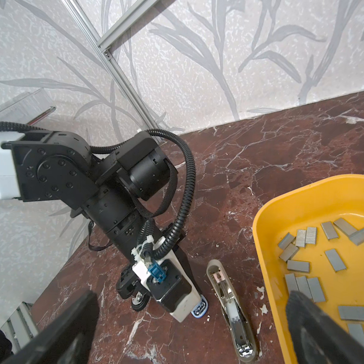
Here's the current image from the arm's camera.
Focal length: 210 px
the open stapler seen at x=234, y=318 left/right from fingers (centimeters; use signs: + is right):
6.1
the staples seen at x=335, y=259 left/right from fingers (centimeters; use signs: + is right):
19.0
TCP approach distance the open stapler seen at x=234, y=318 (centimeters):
10.2
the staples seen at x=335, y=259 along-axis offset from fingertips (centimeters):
13.1
